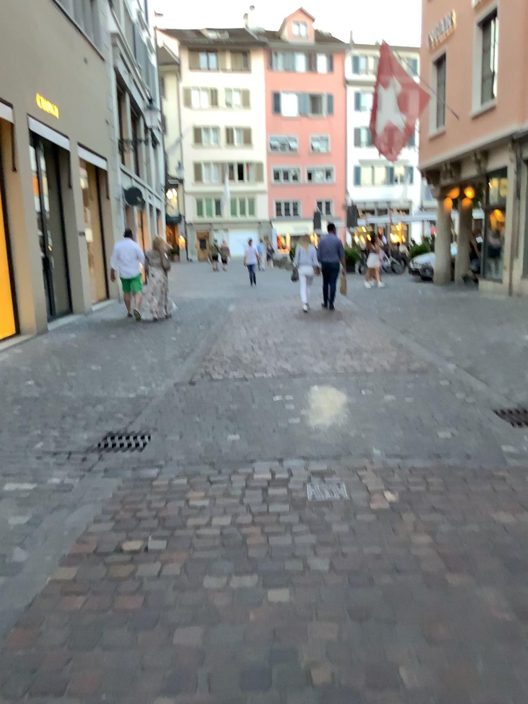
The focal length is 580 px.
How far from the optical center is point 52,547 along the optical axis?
271 cm

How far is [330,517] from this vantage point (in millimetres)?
2850

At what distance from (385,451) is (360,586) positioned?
62.3 inches

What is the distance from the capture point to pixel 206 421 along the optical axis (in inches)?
179

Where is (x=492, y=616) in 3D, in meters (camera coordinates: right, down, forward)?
(0.80, 0.95, 2.05)

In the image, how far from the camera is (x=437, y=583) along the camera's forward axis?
225 centimetres

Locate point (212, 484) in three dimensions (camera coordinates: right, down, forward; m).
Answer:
(-0.29, 0.80, 3.34)

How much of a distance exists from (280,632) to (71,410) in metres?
3.44

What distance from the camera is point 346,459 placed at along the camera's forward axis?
3.65m

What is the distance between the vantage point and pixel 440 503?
2.96m

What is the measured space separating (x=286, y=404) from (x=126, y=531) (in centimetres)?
221

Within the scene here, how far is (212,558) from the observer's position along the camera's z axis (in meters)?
2.50

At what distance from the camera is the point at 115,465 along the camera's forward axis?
12.3 ft

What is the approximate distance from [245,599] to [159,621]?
32 cm

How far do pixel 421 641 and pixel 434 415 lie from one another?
2.65m

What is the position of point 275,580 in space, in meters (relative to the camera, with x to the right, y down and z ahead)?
(0.05, 0.93, 2.31)

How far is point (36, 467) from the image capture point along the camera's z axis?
3744 mm
